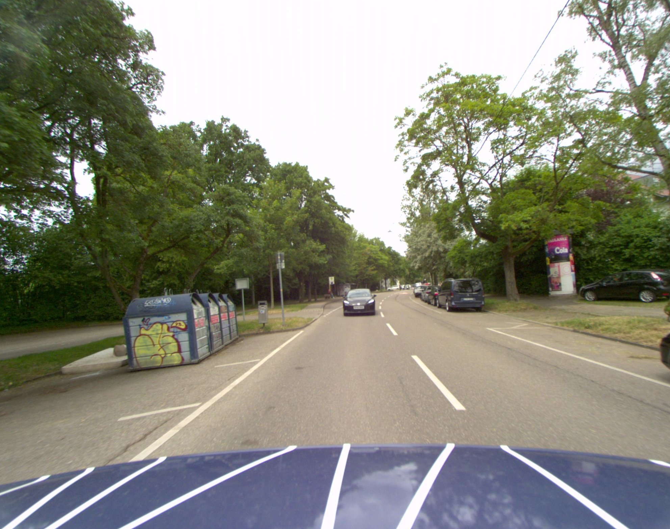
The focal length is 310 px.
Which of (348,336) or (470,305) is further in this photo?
(470,305)

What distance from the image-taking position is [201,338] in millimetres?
7688

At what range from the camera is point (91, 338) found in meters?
15.5

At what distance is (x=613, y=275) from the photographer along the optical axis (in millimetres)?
17933

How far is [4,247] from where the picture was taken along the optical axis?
2070 centimetres

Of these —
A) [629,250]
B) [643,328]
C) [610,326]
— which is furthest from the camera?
[629,250]

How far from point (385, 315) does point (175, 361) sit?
13.4 m

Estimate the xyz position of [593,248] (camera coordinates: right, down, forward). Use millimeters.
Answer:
(16431, -1010, 18865)

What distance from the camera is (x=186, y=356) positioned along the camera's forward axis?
26.5ft

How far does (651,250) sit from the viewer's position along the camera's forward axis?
54.0 feet

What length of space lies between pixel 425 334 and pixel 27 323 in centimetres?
2459

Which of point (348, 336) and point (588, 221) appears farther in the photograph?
point (588, 221)

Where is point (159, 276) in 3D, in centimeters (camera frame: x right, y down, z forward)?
(-1391, 109, 2514)

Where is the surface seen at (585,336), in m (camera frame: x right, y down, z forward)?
(7.58, 2.17, 8.77)

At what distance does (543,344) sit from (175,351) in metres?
9.66

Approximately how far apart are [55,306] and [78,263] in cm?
702

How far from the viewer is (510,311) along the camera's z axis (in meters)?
15.3

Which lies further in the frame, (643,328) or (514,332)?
(514,332)

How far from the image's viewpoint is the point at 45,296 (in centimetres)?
2080

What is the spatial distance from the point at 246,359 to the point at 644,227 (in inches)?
866

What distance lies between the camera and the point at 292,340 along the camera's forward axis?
10.3 meters

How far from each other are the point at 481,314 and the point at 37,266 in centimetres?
2877

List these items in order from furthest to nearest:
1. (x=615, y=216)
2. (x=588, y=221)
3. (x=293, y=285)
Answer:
(x=293, y=285), (x=615, y=216), (x=588, y=221)
